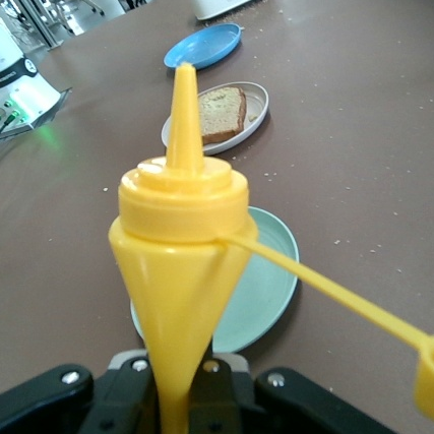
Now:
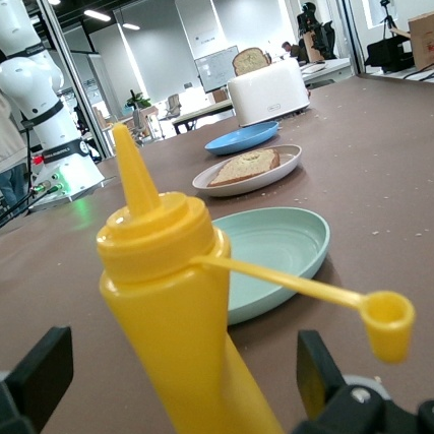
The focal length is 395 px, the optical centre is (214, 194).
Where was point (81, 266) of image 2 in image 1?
[74, 248]
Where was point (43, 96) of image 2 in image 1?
out of view
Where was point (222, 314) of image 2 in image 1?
moved
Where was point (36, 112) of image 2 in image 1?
out of view
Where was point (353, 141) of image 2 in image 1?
[319, 76]
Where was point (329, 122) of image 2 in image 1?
[294, 29]
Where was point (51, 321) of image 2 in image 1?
[66, 324]
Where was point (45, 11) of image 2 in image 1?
out of view
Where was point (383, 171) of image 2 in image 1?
[347, 140]
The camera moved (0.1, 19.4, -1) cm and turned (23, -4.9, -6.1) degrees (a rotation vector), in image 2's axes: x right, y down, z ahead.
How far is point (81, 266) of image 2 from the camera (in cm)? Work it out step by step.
In image 1: (74, 248)
Lens distortion: small
With the camera's turn undone = (74, 248) rotated by (-23, 4.9, 6.1) degrees = (80, 408)
Parallax in y = 408 - 266 = 142 px
Pixels from centre = 408 - 194 = 214 px
Depth = (focal length * move down - pixels from centre * move ahead) / parallax = (395 * 19.4 - 214 * (-1)) / 142 = (7663 - (-214)) / 142 = 7877 / 142 = 55.5 cm
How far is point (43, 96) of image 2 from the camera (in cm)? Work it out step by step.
In image 1: out of view, so can't triangulate
Estimated depth ~ 105.8 cm
